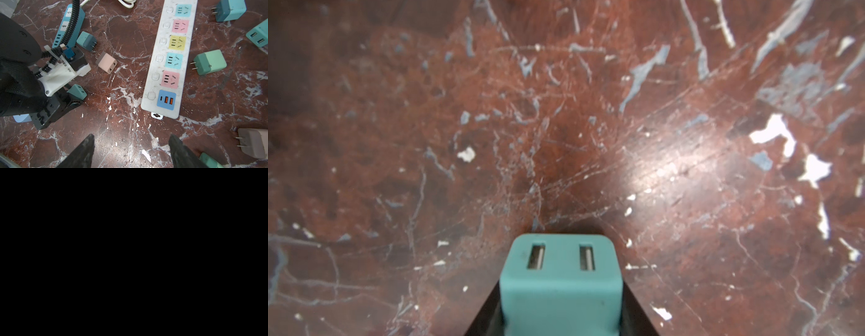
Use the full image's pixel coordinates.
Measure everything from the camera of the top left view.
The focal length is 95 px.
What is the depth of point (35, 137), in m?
0.282
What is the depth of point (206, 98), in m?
0.212
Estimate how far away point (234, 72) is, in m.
0.211
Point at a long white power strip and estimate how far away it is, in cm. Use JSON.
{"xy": [167, 58], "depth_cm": 21.8}
